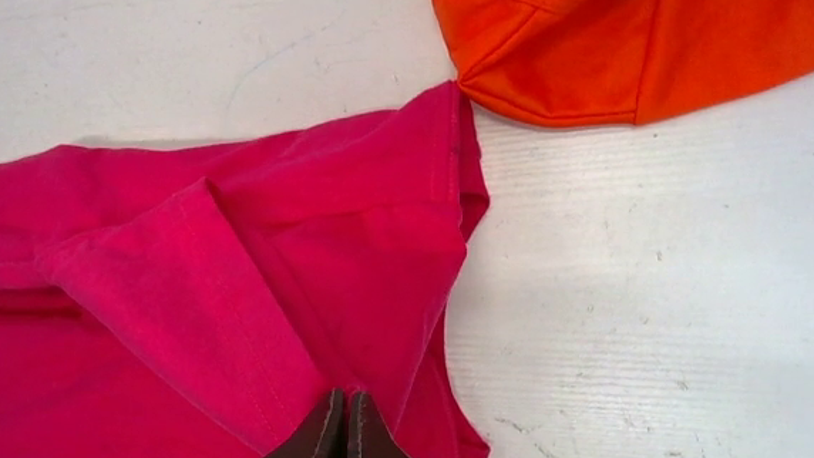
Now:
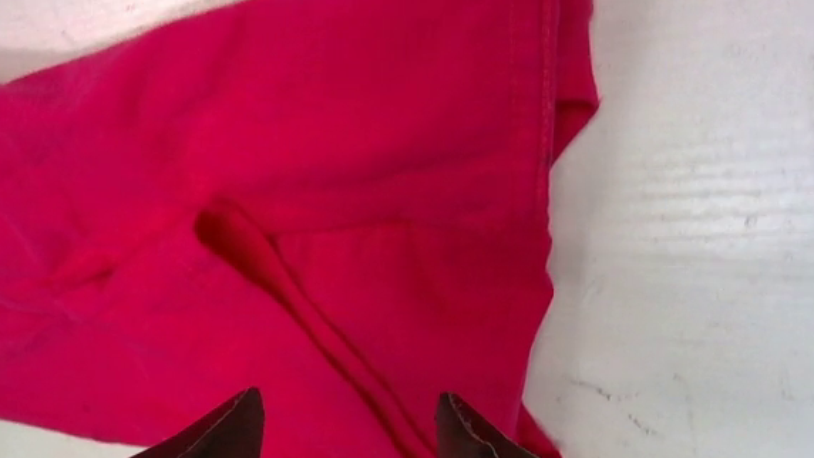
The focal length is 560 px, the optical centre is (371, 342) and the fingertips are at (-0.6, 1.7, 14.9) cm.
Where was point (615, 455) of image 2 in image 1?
out of view
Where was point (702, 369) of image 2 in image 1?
[577, 405]
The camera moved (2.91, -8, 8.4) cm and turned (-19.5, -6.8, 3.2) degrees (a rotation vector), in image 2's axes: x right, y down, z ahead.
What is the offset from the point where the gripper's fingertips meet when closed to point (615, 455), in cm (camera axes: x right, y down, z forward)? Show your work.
In image 1: out of view, so can't triangulate
Estimated depth ~ 21.7 cm
Right of the camera = (x - centre x) * depth / focal length = (615 - 371) * 21.7 / 560 = 9.5 cm
Down from the camera = (y - centre y) * depth / focal length = (455 - 342) * 21.7 / 560 = 4.4 cm
Offset = (right, down, depth) - fingertips = (9.5, 4.4, 21.7) - (-0.6, 1.7, 14.9) = (10.1, 2.7, 6.8) cm
Is that point where the fingertips would close? no
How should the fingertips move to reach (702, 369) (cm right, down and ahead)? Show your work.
In image 1: (577, 405)
Lens distortion: small
Without the rotation = (577, 405) rotated by (19.5, 6.8, -3.2) degrees = (661, 195)
Disparity in y = 195 - 369 = -174 px
Pixels from centre = 195 - 342 = -147 px
Depth = (focal length * move down - pixels from centre * move ahead) / disparity = (560 * (-8) - (-147) * 8.4) / (-174) = (-4480 - (-1234.8)) / (-174) = -3245.2 / (-174) = 18.7 cm
Right of the camera = (x - centre x) * depth / focal length = (702 - 371) * 18.7 / 560 = 11.1 cm
Down from the camera = (y - centre y) * depth / focal length = (369 - 342) * 18.7 / 560 = 0.9 cm
Offset = (right, down, depth) - fingertips = (11.1, 0.9, 18.7) - (-0.6, 1.7, 14.9) = (11.7, -0.8, 3.8) cm
Is that point where the fingertips would close? no
